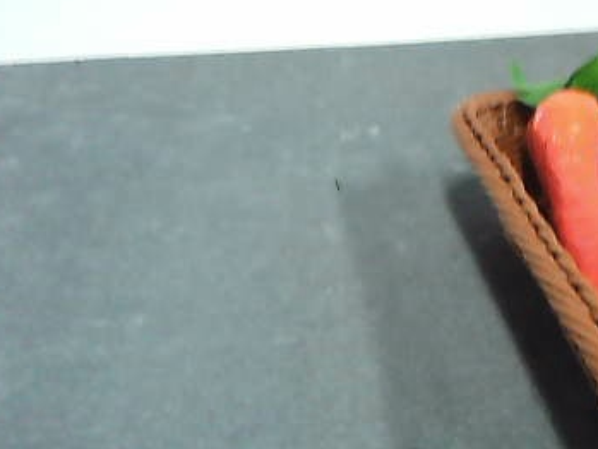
[request] How far back from the lens is the carrot @ (583, 192)? A rough figure will do. Reply in plain English.
[reply] About 0.35 m from the camera.
[request] Tell which is farther away: the spot at pixel (53, 317) or the spot at pixel (533, 367). Reply in plain English.
[reply] Farther: the spot at pixel (53, 317)
[request] Tell me the distance between the camera and the spot at pixel (263, 376). A rough figure will do. Reply in plain English.
[reply] Approximately 0.33 m.
[request] From the camera's viewpoint, is the spot at pixel (206, 316) closer in than the spot at pixel (405, 379)?
[reply] no
[request] Between the carrot @ (583, 192) and the spot at pixel (405, 379), how far is it? A rough figure will do. Reply in plain English.
[reply] My estimate is 0.12 m.
[request] depth from camera for the spot at pixel (203, 307)
A rough figure will do. Reply in plain English.
[reply] Estimated at 0.38 m.
[request] Tell me the distance between the camera and the spot at pixel (119, 290). A rough figure will do. Reply in plain English.
[reply] 0.40 m, roughly.
